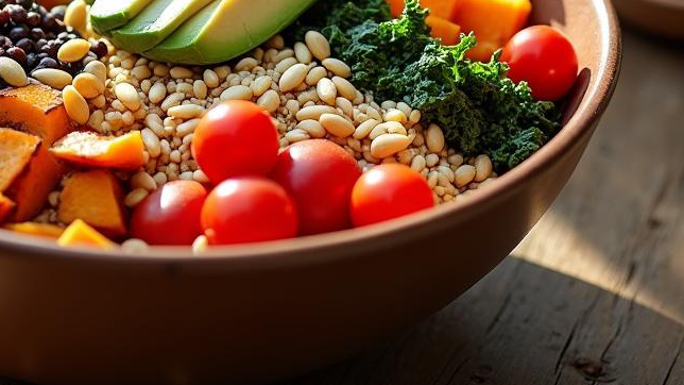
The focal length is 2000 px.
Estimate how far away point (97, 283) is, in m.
0.517
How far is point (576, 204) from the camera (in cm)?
67.4
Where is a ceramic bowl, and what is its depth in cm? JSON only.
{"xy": [153, 287], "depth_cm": 51.7}
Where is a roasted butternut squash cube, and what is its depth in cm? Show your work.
Pixel: (101, 150)
Endpoints: (50, 147), (147, 153)
Apparent size = √((147 - 50)² + (153 - 147)²) = 97 px
True size ≈ 2.8 cm
Depth = focal length · true size / apparent size = 2000 · 2.8 / 97 = 57.7 cm
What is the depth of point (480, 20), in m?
0.647
